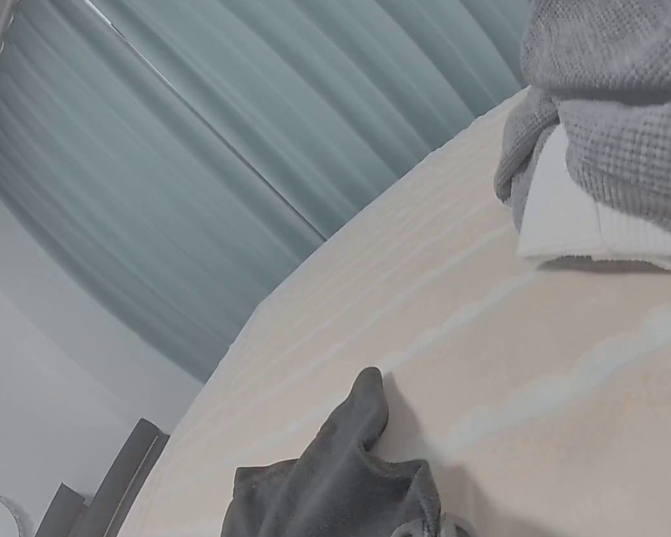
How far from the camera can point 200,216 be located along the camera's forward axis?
1.784m

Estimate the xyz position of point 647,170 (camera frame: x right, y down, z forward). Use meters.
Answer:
(0.090, -0.037, 0.073)

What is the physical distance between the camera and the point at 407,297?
0.269 meters

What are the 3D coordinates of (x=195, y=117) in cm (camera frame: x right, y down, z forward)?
(-65.0, -69.4, 150.8)

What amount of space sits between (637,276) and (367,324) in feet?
0.730

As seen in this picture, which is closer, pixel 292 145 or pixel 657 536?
pixel 657 536

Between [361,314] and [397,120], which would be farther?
[397,120]

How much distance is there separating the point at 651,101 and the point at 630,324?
0.273 feet

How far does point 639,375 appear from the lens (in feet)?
0.234

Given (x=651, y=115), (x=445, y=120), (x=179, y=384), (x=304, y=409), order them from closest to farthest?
(x=651, y=115) → (x=304, y=409) → (x=445, y=120) → (x=179, y=384)

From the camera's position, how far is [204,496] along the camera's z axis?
1.029 feet

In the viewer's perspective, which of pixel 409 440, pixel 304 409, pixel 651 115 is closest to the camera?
pixel 651 115

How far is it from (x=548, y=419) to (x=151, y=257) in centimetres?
226.8

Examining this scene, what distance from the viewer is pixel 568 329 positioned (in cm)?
11.0

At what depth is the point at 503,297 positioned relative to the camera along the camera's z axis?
0.536ft

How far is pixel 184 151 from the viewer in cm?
161.2

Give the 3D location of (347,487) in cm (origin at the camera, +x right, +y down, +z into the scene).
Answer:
(0.1, 9.4, 12.5)

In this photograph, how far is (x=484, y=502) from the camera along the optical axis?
8.3 cm

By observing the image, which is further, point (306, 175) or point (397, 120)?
point (306, 175)

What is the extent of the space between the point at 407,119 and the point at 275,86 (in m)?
0.546

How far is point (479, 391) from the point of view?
12.5 cm

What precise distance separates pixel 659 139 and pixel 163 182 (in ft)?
6.492

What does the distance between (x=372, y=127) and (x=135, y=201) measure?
136.0 cm
